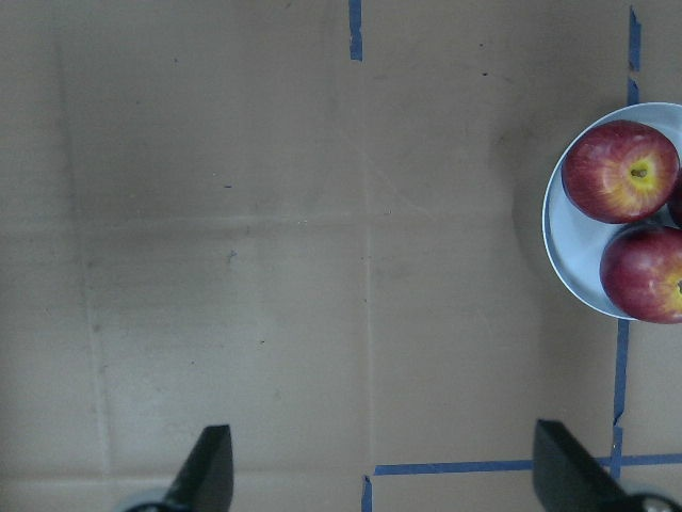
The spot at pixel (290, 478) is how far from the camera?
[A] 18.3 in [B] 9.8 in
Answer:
A
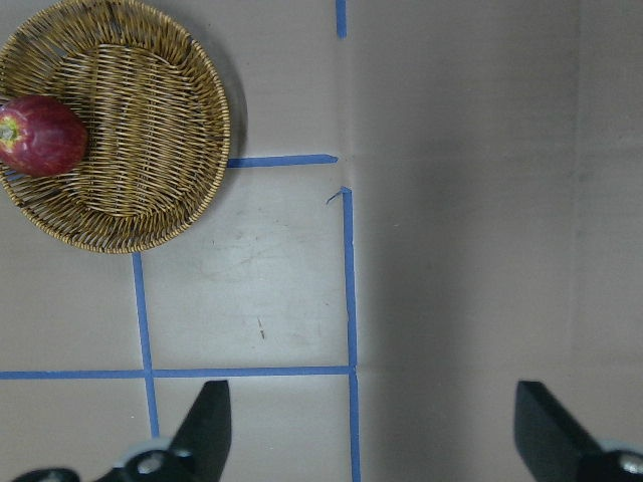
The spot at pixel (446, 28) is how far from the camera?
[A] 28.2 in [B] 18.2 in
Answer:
B
